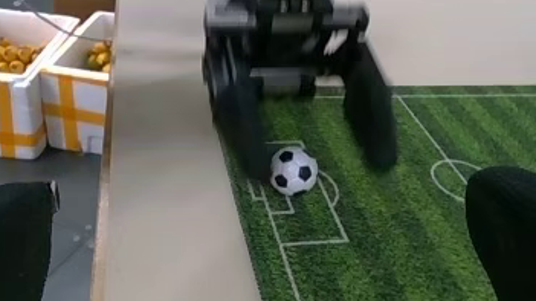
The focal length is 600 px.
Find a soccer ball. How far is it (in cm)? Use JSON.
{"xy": [295, 167], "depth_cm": 27.2}
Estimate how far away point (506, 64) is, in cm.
43.0
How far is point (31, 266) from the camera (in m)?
0.09
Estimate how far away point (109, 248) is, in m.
0.25
